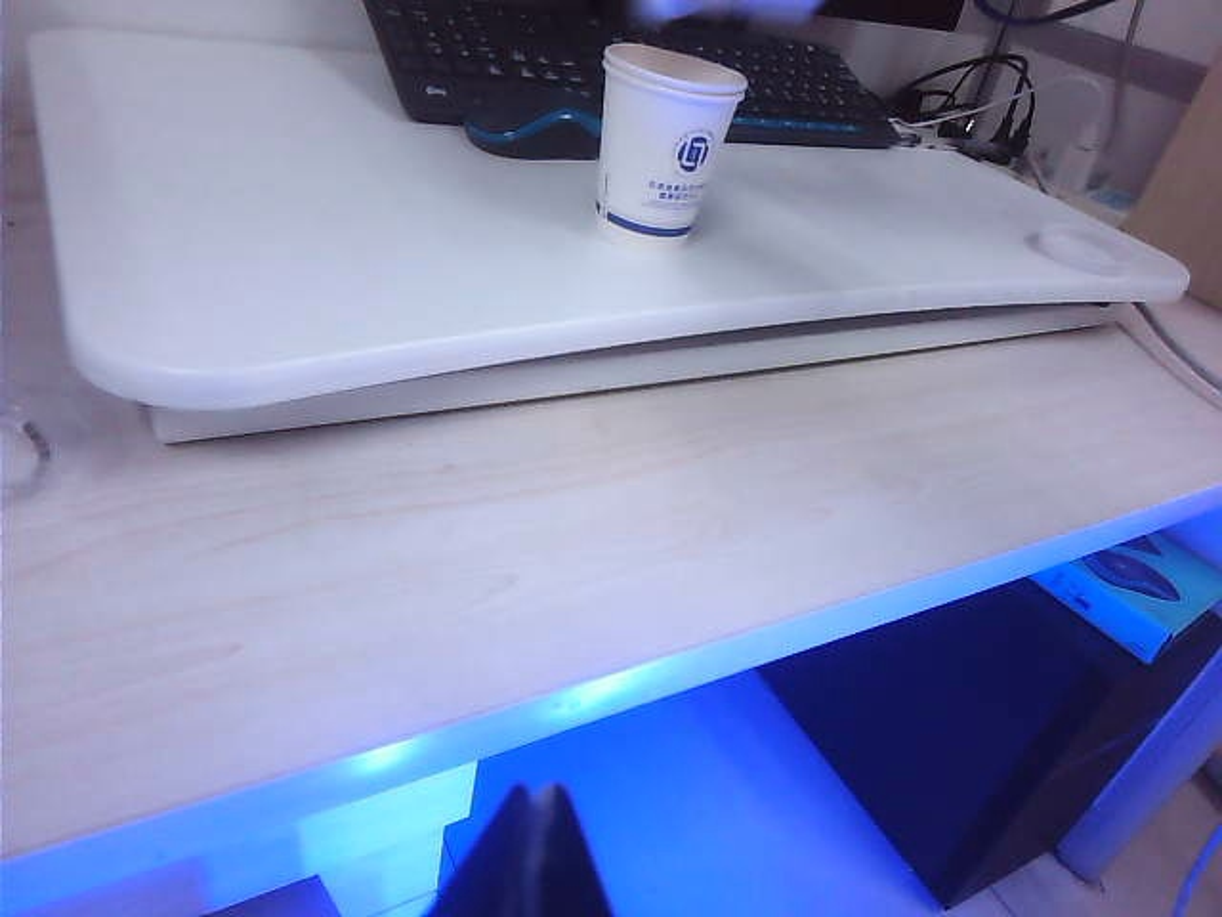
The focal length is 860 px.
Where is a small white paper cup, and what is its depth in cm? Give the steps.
Pixel: (669, 104)
Opposite edges: (602, 141), (720, 146)
Span in pixels = √((720 - 602)² + (146 - 141)²) = 118 px
Real span ≈ 6.2 cm
Distance from the camera = focal length × real span / span in pixels = 860 × 6.2 / 118 = 45.2 cm
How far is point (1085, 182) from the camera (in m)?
1.051
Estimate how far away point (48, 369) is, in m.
0.384
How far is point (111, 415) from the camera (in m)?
0.368
